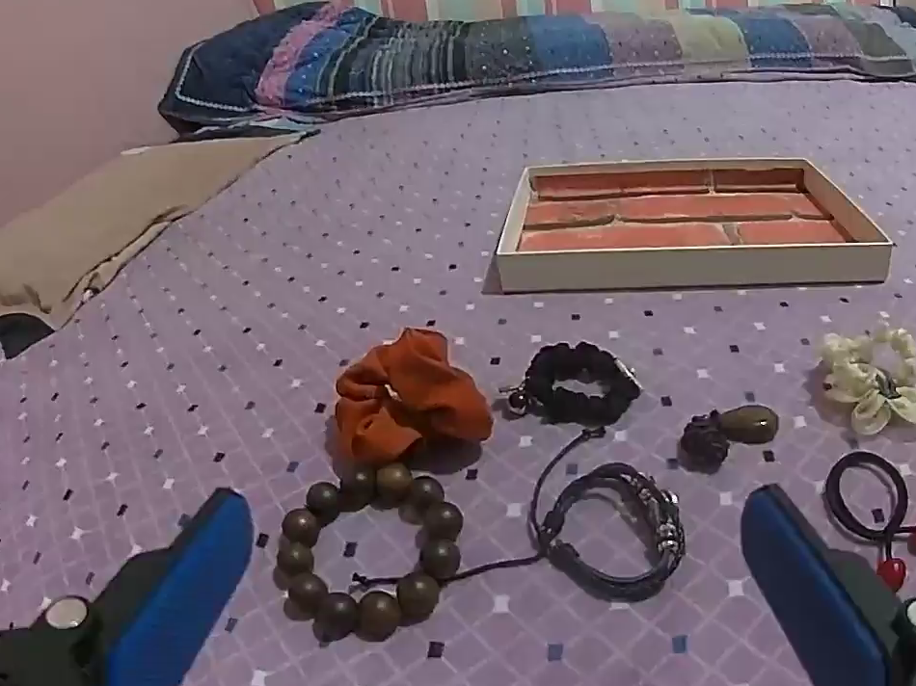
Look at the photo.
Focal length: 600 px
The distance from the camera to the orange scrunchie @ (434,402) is 30.5 cm.
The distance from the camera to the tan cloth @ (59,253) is 66.0 cm.
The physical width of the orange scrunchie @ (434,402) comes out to 5.5 cm.
